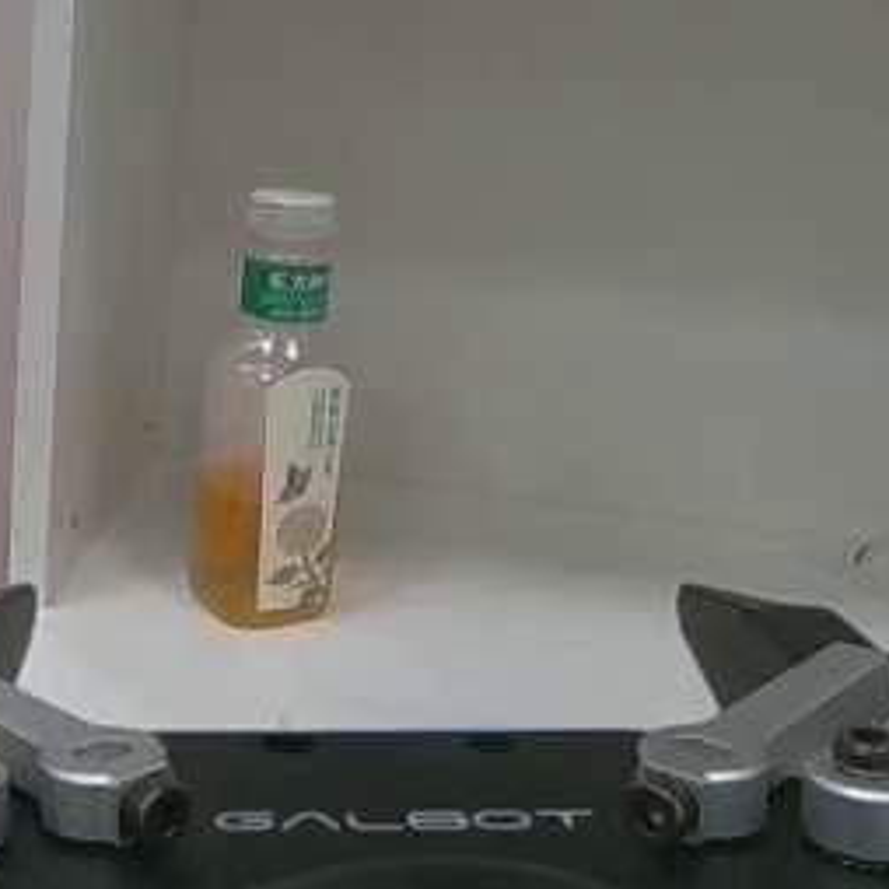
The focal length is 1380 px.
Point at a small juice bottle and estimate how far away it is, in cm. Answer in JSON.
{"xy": [271, 442], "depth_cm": 62.8}
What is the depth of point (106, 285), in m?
0.702
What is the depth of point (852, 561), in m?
0.798
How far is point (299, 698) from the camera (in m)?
0.591
